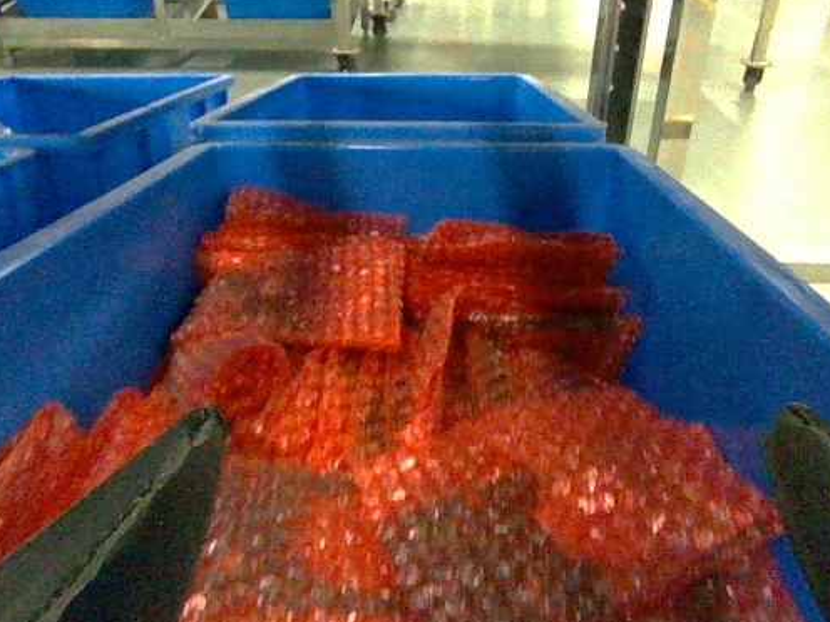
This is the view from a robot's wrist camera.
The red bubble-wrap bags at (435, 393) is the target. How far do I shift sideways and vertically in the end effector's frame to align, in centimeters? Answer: left: 0.9, then down: 14.6
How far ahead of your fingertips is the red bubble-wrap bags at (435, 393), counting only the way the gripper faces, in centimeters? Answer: 17.8
